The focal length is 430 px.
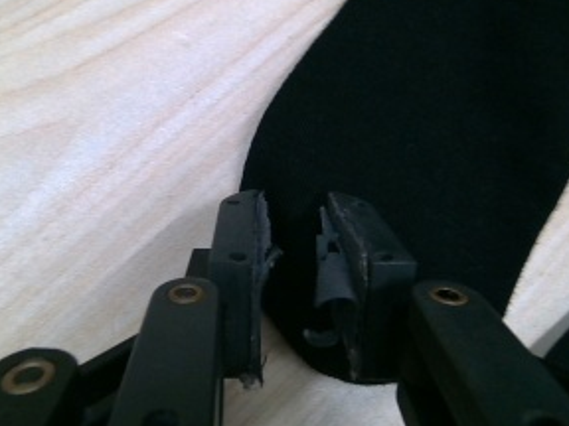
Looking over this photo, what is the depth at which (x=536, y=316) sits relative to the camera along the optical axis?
0.119 metres

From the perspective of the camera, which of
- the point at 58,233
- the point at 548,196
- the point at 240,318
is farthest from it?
the point at 548,196

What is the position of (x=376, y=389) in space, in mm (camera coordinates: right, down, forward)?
(23, 45, 112)

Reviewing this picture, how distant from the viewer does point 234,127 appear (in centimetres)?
12.1

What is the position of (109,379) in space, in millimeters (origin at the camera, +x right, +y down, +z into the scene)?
(-27, 26, 65)

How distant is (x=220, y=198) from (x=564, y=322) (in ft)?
0.326

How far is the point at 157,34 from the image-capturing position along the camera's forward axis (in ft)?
0.404

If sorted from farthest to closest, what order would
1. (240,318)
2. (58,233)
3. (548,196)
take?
(548,196)
(58,233)
(240,318)

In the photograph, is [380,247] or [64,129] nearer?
[380,247]

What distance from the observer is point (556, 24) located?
0.444 feet

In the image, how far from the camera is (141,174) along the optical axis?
0.371 feet

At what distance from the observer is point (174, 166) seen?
0.379 ft

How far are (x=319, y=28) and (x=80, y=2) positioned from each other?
72 mm

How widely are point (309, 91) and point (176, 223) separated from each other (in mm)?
49

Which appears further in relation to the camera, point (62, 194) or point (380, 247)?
point (62, 194)

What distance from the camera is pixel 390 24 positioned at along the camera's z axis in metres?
0.125

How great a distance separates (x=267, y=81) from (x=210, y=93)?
17mm

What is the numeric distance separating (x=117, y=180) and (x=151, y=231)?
1.7 cm

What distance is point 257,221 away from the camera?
89mm

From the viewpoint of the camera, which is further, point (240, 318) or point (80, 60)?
point (80, 60)

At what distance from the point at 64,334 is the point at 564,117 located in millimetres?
154

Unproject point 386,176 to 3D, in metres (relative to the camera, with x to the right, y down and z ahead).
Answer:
(0.025, -0.009, 0.109)

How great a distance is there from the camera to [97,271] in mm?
106
